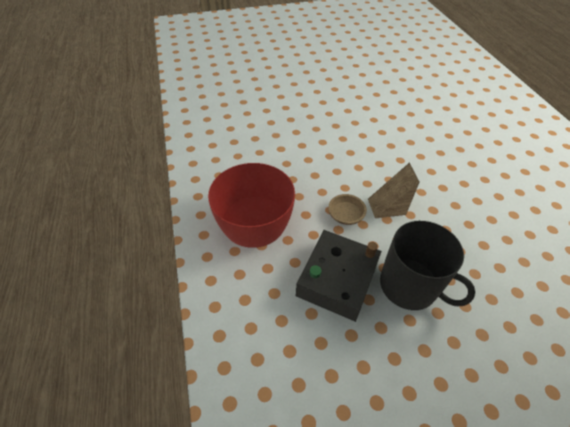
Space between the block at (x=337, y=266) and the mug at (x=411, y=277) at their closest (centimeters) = 0.9
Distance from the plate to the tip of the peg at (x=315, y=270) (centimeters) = 1.0
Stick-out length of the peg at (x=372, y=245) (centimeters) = 2.3
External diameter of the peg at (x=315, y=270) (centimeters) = 1.7
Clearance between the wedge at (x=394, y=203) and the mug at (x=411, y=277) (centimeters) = 9.3
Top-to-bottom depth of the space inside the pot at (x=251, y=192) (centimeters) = 7.5
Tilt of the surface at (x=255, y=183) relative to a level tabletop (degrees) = 78
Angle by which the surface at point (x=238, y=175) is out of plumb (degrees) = 6
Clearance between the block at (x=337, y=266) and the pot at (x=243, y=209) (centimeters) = 6.0
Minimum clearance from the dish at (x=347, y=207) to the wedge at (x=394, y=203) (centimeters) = 1.9
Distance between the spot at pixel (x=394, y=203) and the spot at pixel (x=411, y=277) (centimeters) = 19.1
